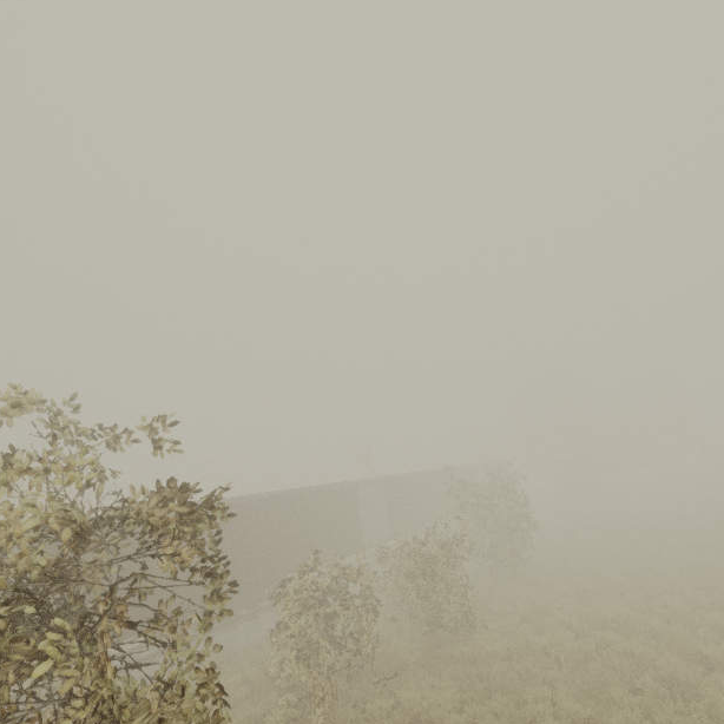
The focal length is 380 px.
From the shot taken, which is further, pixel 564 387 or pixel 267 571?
pixel 564 387

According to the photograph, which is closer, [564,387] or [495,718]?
[495,718]

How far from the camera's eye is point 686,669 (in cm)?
835

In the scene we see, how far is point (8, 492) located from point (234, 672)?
34.9 feet

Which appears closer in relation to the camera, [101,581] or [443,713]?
[443,713]

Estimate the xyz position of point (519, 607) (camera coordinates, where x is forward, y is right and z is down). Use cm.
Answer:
(1360, 571, 897)

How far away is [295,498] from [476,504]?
29.7 ft

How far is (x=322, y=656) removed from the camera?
352 inches

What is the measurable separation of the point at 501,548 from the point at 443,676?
8.70m

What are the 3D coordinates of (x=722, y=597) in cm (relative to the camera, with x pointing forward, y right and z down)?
(1157, 1115, 734)

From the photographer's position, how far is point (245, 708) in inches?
409

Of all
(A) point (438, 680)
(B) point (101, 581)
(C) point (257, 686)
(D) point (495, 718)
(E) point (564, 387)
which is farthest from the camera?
(E) point (564, 387)

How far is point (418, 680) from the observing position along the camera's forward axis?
981 centimetres

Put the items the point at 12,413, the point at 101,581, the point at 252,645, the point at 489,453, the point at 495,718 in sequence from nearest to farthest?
the point at 12,413, the point at 495,718, the point at 101,581, the point at 252,645, the point at 489,453

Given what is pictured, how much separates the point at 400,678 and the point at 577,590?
8.38 m

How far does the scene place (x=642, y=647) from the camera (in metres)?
9.57

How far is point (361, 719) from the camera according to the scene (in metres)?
9.09

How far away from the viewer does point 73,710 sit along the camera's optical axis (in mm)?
3540

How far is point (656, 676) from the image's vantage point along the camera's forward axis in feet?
28.9

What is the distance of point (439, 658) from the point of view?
1123 centimetres
